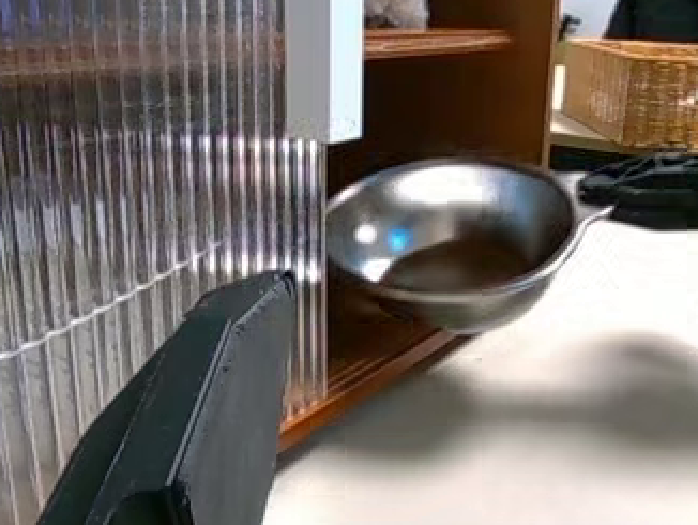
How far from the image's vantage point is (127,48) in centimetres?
25.6

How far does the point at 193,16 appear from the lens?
0.27 m

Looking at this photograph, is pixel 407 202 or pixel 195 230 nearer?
pixel 195 230

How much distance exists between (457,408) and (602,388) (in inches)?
2.88

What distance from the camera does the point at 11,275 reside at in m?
0.24

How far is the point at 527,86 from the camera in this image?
501 millimetres

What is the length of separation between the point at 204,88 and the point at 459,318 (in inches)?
6.11

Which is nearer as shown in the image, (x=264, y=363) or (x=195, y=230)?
(x=264, y=363)

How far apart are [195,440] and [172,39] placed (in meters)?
0.21

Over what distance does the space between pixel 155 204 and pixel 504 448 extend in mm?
172

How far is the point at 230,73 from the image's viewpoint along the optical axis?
0.29m

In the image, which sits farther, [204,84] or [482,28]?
[482,28]

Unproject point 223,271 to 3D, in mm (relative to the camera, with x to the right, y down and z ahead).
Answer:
(-42, 3, 301)

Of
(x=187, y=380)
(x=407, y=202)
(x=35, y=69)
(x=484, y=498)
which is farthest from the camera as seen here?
(x=407, y=202)

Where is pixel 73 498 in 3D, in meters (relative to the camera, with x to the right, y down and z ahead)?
(-0.022, 0.019, 0.071)

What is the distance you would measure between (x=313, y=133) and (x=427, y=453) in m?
0.14

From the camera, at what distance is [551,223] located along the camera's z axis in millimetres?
403

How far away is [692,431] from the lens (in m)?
0.35

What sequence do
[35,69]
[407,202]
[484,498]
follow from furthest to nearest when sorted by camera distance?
[407,202]
[484,498]
[35,69]

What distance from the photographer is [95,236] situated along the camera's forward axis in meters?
0.26

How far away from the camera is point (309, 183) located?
0.33 meters

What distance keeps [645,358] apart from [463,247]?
0.11 meters

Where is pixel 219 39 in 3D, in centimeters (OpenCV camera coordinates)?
(-4.1, -7.2, 28.3)
